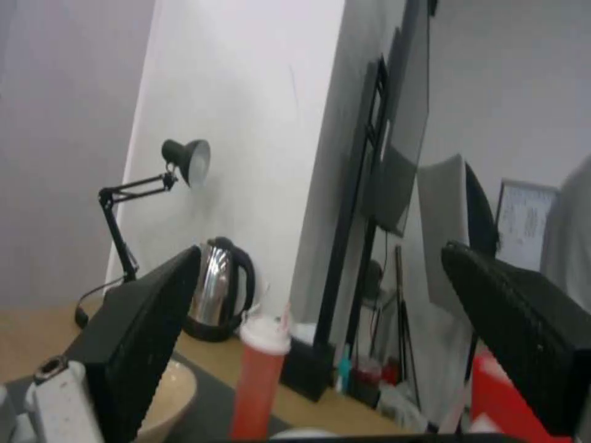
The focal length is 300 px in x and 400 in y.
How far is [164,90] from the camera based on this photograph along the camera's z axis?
1.221 metres

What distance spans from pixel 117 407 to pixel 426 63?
4.594 feet

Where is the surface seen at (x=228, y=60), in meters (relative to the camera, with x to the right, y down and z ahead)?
(-0.251, -0.453, 1.100)

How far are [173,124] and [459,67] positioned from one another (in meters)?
2.596

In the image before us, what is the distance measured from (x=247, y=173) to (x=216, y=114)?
0.229 m

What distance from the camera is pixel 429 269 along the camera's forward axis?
195.6cm

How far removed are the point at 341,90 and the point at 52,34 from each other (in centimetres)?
104.7

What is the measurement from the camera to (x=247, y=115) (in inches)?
41.46

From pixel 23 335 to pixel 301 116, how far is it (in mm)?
831

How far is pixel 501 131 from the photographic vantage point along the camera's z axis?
2506mm

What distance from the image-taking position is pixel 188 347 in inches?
32.92

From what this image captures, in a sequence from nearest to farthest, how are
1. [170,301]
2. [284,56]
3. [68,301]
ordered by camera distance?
[170,301]
[284,56]
[68,301]

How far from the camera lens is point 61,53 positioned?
1082 millimetres

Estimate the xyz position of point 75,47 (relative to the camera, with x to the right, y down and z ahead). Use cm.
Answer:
(-82.8, -49.7, 110.6)

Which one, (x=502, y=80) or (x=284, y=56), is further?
(x=502, y=80)

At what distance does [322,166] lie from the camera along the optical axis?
39.14 inches

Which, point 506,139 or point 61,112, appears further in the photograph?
point 506,139

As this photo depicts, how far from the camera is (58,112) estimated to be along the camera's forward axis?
1.100 metres

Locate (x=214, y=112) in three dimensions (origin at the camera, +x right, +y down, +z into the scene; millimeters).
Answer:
(-306, -312, 1113)

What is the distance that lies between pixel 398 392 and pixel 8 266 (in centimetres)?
220.4

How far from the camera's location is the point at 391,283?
9.192 ft

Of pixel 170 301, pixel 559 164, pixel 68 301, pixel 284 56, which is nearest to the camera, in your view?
pixel 170 301

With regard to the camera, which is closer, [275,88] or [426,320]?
[275,88]
